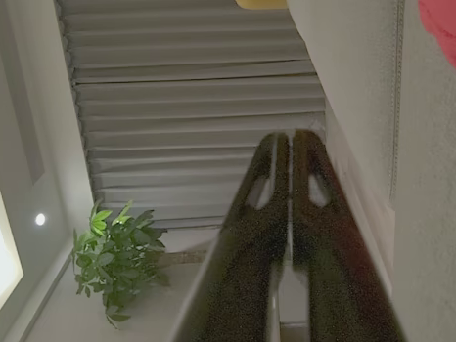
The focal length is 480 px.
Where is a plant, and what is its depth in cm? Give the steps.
Position in the image: (116, 249)
Opposite edges: (73, 270), (158, 260)
Apparent size = √((158 − 73)² + (270 − 260)²) = 86 px
Physical size ≈ 58.5 cm
Distance = focal length × physical size ÷ apparent size = 480 × 58.5 ÷ 86 = 326.5 cm
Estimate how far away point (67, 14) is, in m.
3.708
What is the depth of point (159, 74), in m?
3.884
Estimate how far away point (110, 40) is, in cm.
378.3
